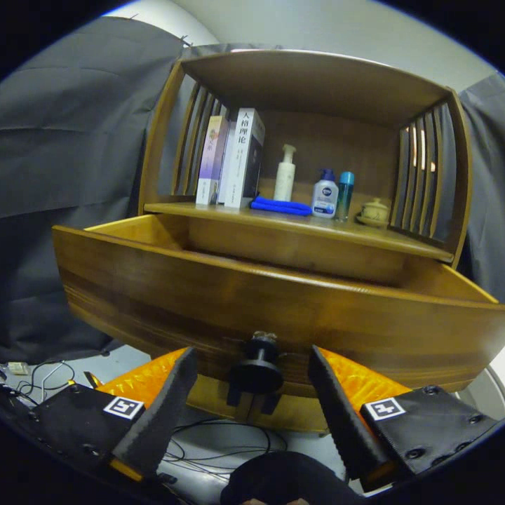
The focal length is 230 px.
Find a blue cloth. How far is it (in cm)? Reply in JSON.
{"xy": [289, 207], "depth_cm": 50.4}
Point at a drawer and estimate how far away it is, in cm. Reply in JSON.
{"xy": [211, 290], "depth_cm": 15.2}
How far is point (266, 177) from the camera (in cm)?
64.4
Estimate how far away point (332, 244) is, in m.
0.424
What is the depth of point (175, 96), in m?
0.319
